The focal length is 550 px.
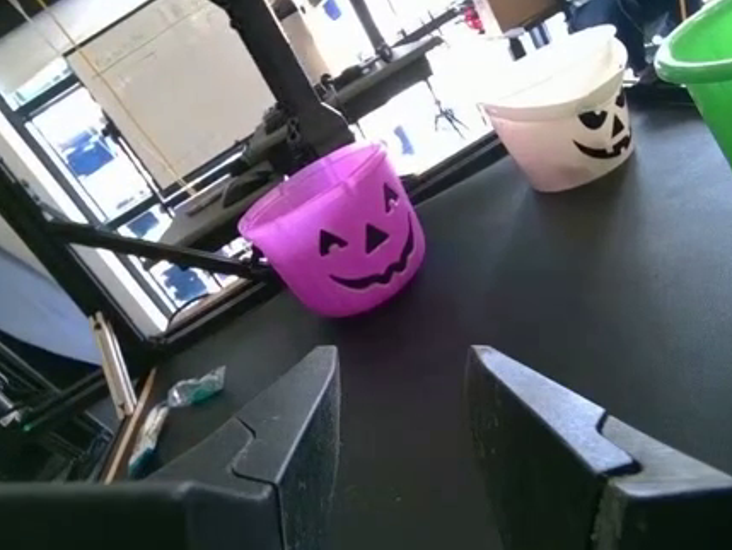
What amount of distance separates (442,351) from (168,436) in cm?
31.3

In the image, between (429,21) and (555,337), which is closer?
(555,337)

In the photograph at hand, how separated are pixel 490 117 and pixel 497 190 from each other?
9.7 centimetres

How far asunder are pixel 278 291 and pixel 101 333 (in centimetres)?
24.1

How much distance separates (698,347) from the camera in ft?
1.018

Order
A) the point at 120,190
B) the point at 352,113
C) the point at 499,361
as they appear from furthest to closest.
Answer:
1. the point at 120,190
2. the point at 352,113
3. the point at 499,361

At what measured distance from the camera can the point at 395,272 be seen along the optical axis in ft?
1.784

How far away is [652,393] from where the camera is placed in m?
0.301

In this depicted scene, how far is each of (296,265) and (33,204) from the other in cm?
39.7

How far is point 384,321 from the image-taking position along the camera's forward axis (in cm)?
53.3

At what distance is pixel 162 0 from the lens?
2.924 metres

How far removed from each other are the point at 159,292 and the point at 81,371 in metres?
0.685

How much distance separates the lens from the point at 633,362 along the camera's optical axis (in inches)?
12.83

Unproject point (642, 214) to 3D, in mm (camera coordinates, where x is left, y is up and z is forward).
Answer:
(-225, 49, 454)

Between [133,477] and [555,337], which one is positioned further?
[133,477]

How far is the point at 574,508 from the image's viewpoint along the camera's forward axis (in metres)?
0.065

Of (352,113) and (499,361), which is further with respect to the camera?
(352,113)

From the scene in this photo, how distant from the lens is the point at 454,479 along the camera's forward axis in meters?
0.322

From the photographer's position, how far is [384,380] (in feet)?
1.470

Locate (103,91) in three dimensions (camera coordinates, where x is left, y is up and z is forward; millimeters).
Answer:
(1449, 1012, 2998)

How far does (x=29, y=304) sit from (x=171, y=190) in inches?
39.29

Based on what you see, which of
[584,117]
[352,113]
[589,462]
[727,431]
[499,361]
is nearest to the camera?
[589,462]

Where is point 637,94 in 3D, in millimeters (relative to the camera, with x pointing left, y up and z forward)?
(-325, 216, 667)
